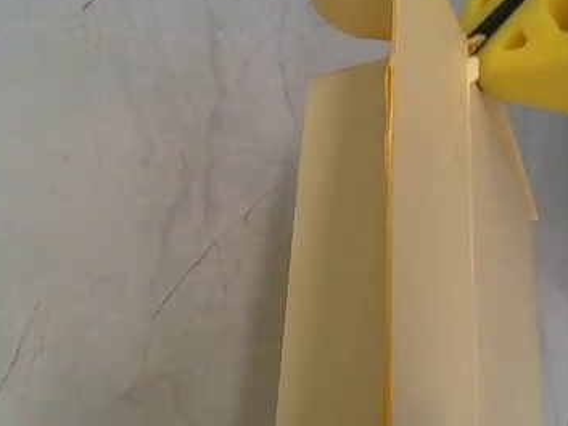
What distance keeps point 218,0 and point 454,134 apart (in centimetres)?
11.5

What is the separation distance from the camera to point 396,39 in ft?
0.344

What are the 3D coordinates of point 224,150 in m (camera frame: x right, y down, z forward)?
(-0.019, -0.020, 0.207)

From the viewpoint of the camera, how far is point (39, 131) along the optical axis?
17.3 cm

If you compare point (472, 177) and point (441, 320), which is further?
point (472, 177)

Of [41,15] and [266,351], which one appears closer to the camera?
[41,15]

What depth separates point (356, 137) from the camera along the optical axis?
0.125 metres

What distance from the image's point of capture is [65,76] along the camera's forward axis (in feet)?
0.587

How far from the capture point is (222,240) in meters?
0.202

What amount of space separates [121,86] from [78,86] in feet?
0.041

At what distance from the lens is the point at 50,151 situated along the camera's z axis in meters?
0.174

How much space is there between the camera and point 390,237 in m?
0.096

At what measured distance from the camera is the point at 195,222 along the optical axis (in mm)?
197

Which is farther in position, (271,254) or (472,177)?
(271,254)

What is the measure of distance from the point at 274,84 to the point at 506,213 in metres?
0.097

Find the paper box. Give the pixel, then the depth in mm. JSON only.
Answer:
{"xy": [407, 357], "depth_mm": 95}

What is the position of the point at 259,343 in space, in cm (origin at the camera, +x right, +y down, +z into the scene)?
(-0.8, 4.3, 20.5)

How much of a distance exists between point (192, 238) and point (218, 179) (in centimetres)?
2.1
